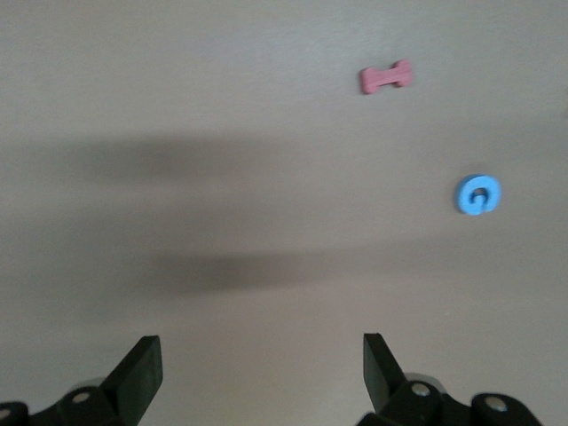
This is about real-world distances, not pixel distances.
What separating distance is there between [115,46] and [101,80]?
0.078 ft

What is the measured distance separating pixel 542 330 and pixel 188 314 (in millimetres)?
320

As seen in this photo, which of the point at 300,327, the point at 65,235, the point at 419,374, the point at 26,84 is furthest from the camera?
the point at 419,374

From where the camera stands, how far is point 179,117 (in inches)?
9.26

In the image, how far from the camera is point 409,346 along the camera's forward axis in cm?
30.8

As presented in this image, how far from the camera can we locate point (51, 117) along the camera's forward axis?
9.02 inches

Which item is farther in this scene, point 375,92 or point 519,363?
point 519,363

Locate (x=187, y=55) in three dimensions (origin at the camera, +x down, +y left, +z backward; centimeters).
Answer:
(-10.4, 6.4, -22.4)

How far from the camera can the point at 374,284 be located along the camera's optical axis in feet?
0.940

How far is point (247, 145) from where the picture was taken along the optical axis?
0.244 metres

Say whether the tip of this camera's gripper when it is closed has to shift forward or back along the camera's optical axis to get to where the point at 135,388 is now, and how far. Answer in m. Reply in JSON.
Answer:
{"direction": "back", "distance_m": 0.042}

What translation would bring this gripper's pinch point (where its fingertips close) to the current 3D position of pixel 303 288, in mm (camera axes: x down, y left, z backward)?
(1, -26, -119)

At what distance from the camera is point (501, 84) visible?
0.245m

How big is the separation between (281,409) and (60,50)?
336 mm

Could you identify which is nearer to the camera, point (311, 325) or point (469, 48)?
point (469, 48)

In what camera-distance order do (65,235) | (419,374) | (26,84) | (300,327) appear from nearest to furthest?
(26,84) < (65,235) < (300,327) < (419,374)

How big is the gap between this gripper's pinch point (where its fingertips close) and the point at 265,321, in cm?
13.0

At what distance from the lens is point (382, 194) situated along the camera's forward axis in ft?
0.863

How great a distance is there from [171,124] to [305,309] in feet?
0.586

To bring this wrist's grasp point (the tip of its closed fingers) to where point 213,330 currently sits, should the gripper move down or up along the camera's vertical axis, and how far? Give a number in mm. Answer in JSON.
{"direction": "down", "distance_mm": 38}

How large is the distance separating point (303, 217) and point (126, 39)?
16.9 cm

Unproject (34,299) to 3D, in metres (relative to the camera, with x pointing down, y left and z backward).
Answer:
(0.067, 0.198, -0.268)

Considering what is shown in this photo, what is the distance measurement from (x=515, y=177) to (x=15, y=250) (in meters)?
0.386

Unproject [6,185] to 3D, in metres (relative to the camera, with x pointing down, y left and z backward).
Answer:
(-0.020, 0.197, -0.240)

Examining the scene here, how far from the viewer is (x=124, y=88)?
22.7cm

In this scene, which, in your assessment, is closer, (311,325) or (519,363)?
(311,325)

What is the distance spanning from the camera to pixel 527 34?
0.236 m
